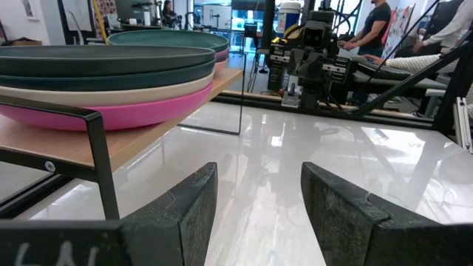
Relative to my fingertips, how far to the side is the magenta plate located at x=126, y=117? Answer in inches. It's 3.7 in left.
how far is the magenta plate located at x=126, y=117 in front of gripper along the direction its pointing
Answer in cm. About 7.7 cm.
